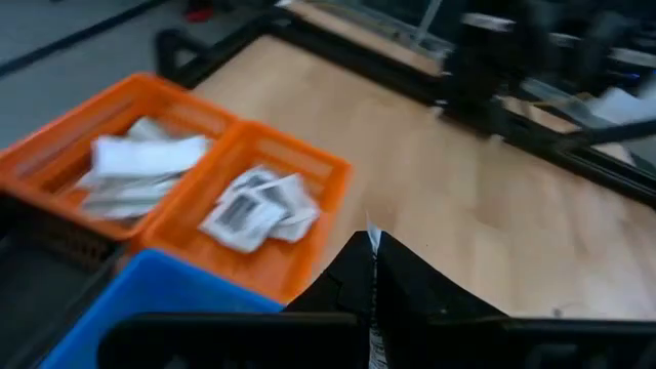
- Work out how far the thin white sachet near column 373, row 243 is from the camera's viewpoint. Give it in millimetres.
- Approx. 94 millimetres.
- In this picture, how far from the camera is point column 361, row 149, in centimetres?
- Approx. 42.5 centimetres.
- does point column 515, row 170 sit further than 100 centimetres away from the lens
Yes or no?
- No.
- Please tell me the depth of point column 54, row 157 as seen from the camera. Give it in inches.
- Approx. 10.1 inches.
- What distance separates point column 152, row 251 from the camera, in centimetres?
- Approx. 20.8 centimetres.
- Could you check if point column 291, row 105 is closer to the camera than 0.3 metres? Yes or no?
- No.
